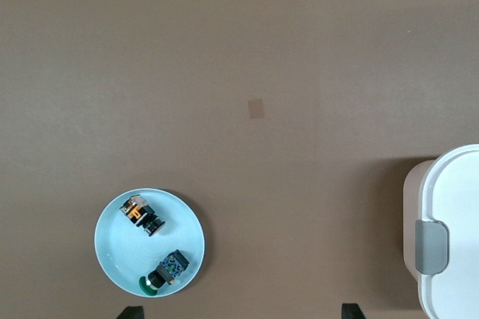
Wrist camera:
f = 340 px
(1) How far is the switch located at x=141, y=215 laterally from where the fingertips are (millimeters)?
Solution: Looks like 187 mm to the left.
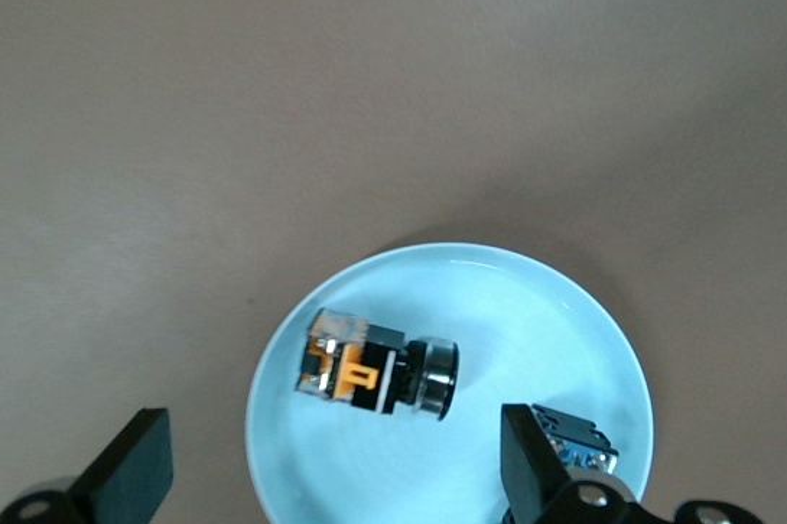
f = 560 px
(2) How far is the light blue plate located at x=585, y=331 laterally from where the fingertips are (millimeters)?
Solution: Looks like 108 mm to the right.
